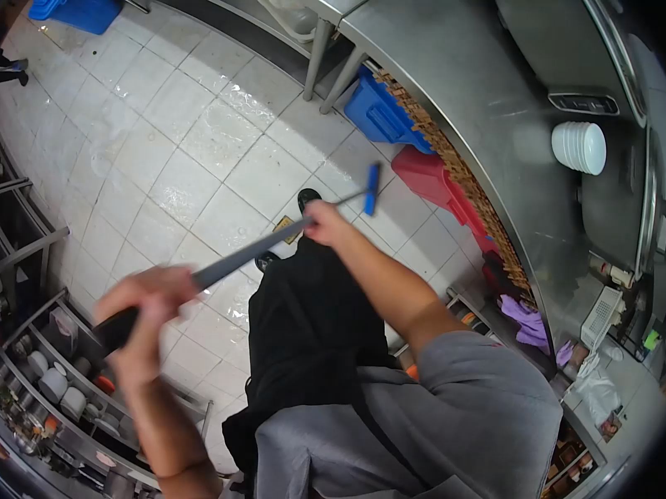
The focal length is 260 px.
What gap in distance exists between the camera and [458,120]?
33.5 cm

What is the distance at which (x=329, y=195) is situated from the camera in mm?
1176

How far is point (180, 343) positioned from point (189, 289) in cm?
149.3

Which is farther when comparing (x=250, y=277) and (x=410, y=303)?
(x=250, y=277)

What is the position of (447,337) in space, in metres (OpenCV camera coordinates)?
(0.136, 0.103, 0.267)

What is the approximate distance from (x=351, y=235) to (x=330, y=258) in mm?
189

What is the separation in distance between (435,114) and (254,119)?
0.91m

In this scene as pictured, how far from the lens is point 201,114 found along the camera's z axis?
948 mm

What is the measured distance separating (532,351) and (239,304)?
162.0 cm

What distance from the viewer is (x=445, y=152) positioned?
0.48m

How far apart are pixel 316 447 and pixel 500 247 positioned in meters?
0.69

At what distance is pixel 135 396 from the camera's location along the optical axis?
16.6cm

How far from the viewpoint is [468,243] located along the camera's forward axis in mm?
1386

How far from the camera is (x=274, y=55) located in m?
0.76

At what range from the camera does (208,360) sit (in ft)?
4.61

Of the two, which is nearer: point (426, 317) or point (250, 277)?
point (426, 317)

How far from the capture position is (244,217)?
1158 millimetres

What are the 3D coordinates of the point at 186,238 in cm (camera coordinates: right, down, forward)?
(-74.2, -5.5, 114.6)

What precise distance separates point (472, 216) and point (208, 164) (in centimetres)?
110.6

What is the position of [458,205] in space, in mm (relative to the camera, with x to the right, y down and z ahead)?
(390, -133, 717)
